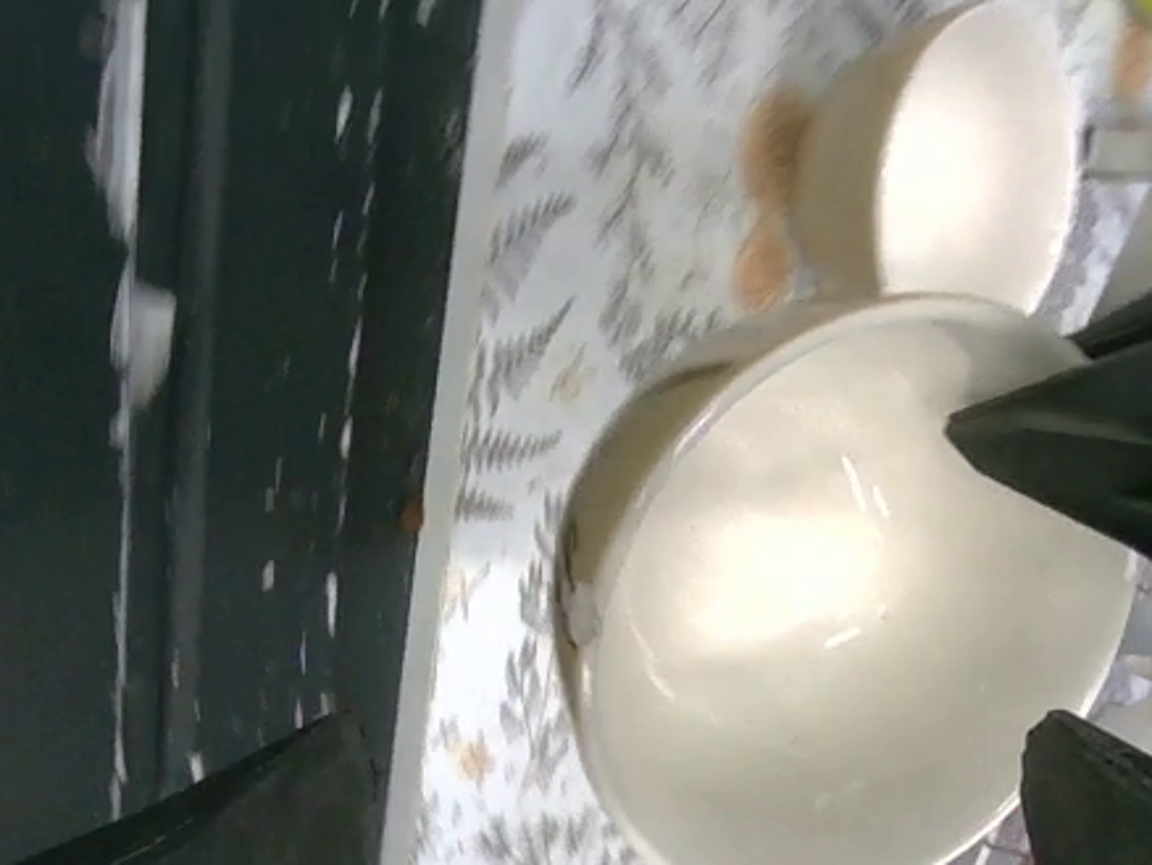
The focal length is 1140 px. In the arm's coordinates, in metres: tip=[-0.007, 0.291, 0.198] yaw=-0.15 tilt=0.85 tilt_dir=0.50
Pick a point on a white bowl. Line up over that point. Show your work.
White bowl: pixel (840, 613)
Where the gripper would land: (179, 441)
Error right in the image: about 0.083 m
Error up in the image: about -0.024 m
Image right, in the arm's axes = (cos(yaw), sin(yaw)) = (cos(-0.15), sin(-0.15)) = (0.989, -0.149)
Image up, in the arm's axes = (-sin(yaw), cos(yaw)) = (0.149, 0.989)
Move = error right * image right + error up * image up = 0.083 * (0.989, -0.149) + (-0.024) * (0.149, 0.989) = (0.079, -0.036) m
Goal = tip + move = (-0.007, 0.291) + (0.079, -0.036) = (0.072, 0.255) m
Length of the move = sqrt(0.079^2 + (-0.036)^2) = 0.087 m
Lined up before moving (within 0.02 m)? 0.087 >= 0.02, so no
